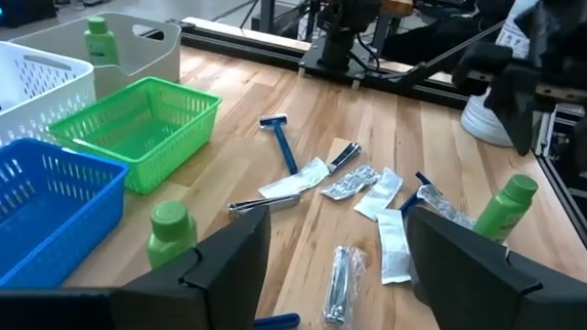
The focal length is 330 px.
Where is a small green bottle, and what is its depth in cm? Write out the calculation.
Pixel: (169, 231)
Endpoints: (150, 235), (197, 235)
Apparent size = 197 - 150 = 47 px
Real size ≈ 3.0 cm
Depth = focal length * real size / apparent size = 330 * 3.0 / 47 = 21.1 cm
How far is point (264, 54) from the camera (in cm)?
67.3
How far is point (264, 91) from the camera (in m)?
0.581
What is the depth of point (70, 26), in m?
0.479
